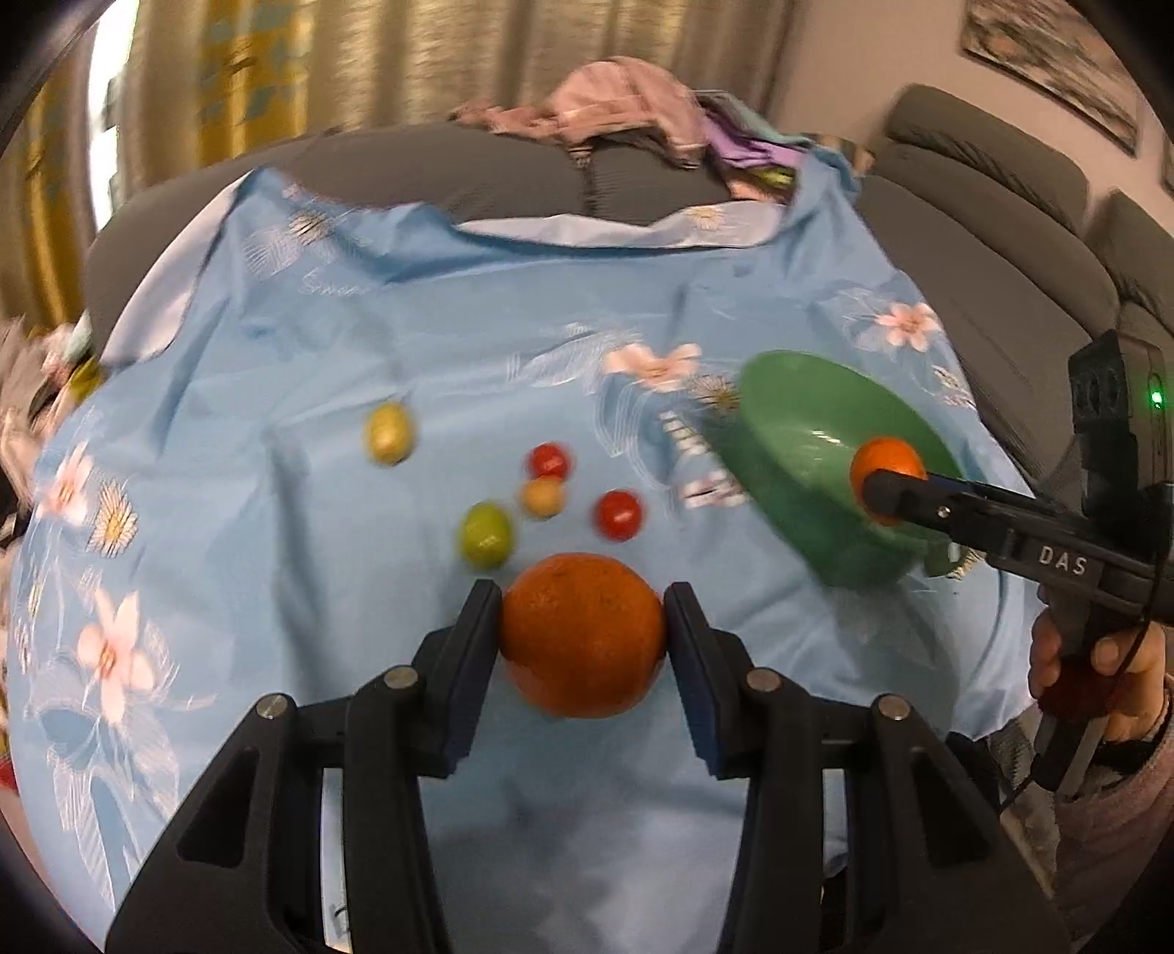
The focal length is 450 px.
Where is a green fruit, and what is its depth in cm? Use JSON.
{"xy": [486, 531], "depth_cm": 23.8}
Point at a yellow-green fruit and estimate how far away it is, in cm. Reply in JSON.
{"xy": [389, 425], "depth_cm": 27.9}
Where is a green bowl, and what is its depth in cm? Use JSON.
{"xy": [797, 428], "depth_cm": 37.0}
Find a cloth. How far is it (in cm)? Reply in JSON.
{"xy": [238, 555], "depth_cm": 20.4}
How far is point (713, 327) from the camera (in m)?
0.497
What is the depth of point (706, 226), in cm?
59.2
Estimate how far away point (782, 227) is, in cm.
60.0
